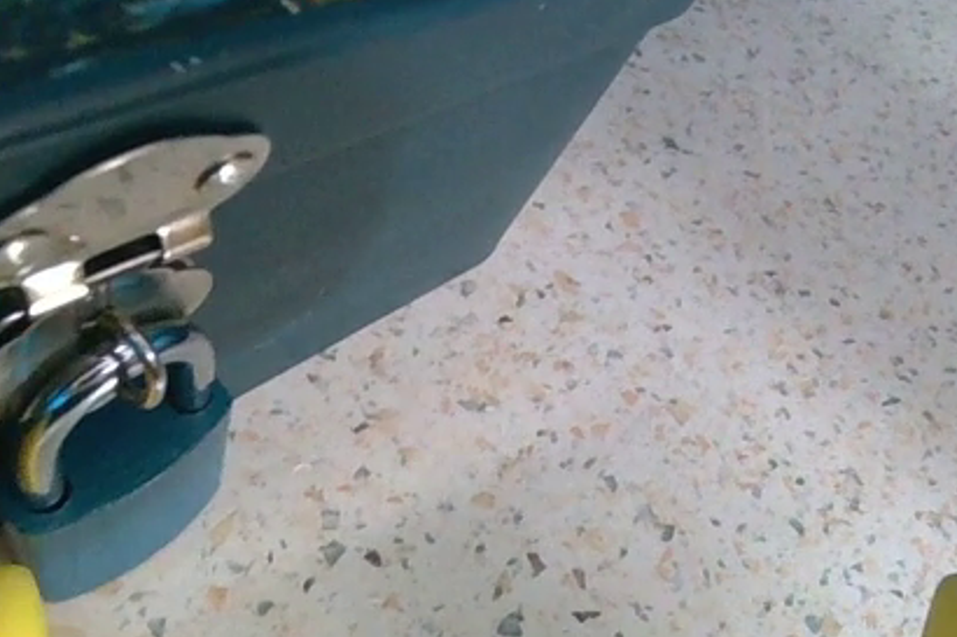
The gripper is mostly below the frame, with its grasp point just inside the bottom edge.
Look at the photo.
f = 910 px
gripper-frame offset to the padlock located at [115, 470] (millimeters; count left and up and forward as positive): [36, 16, 4]
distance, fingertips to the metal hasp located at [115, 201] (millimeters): 56
